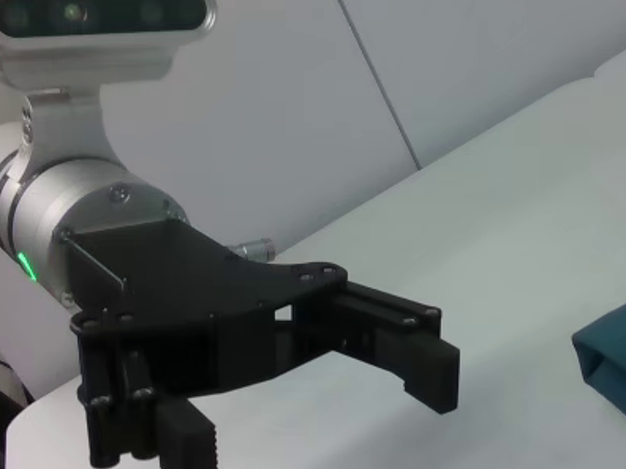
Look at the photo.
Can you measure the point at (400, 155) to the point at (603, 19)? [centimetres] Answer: roughly 24.2 cm
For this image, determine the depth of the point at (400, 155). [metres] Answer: roughly 0.906 m
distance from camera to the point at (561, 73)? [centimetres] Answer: roughly 92.5 cm
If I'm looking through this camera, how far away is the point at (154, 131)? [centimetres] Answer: roughly 84.1 cm
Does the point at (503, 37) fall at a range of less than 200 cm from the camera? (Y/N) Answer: Y
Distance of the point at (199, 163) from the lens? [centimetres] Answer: roughly 85.9 cm
